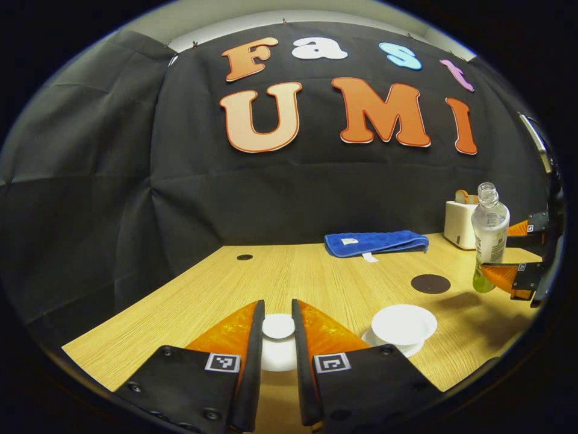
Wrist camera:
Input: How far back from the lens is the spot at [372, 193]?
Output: 59.4 cm
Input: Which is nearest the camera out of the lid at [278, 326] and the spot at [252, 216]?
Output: the lid at [278, 326]
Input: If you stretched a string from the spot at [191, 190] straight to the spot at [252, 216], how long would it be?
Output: 25.5 cm
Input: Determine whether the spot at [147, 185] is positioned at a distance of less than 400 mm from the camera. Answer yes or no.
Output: no
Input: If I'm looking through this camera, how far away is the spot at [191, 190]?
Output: 63.0 cm
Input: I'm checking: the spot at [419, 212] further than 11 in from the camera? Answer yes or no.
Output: yes
